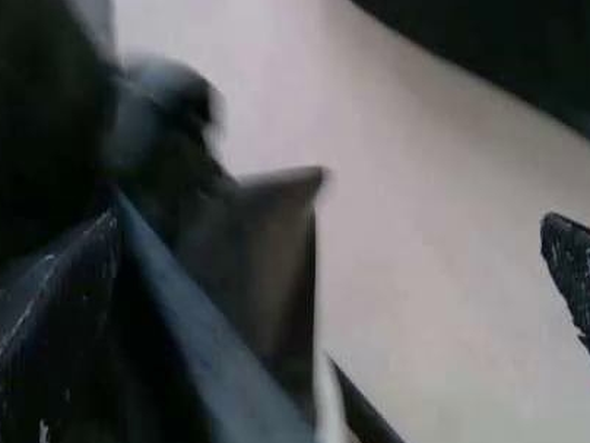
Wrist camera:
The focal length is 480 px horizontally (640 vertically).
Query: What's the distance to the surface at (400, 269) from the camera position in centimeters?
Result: 44.9 cm
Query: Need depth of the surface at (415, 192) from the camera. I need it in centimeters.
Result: 40.7 cm
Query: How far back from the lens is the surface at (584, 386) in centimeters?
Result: 34.5 cm
